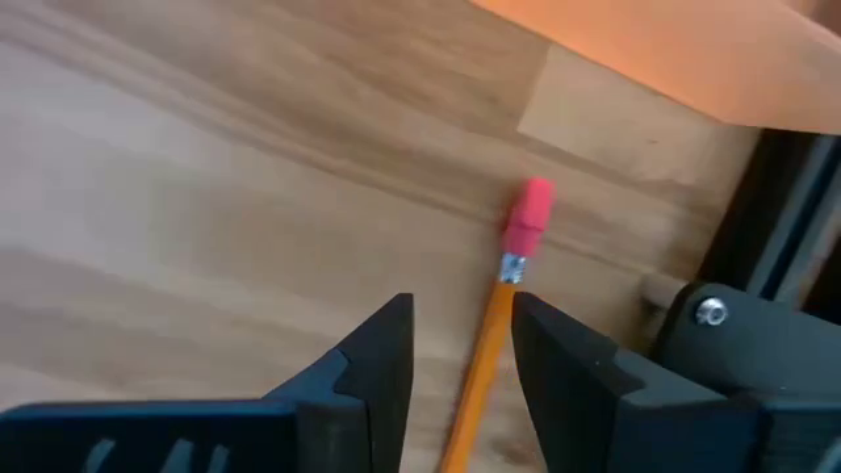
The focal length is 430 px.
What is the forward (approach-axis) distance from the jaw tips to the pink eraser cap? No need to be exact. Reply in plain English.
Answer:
The fingertips would draw level with the pink eraser cap after a forward move of 0.04 m.
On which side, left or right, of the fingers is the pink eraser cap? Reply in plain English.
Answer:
With respect to the fingers, the pink eraser cap is located on the right.
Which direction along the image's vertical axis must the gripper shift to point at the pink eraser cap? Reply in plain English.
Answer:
Pointing the TCP at the pink eraser cap means moving it in the image up.
